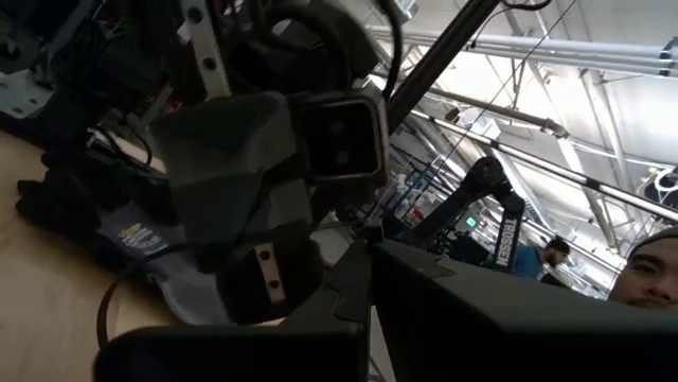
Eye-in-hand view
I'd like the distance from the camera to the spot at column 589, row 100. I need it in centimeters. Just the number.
330.4
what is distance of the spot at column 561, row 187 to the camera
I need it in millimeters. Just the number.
4290
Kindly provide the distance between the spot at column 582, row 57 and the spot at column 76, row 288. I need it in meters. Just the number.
3.336
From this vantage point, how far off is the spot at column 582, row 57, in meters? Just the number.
2.626
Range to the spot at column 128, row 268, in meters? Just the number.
0.301
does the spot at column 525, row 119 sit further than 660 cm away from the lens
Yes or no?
No
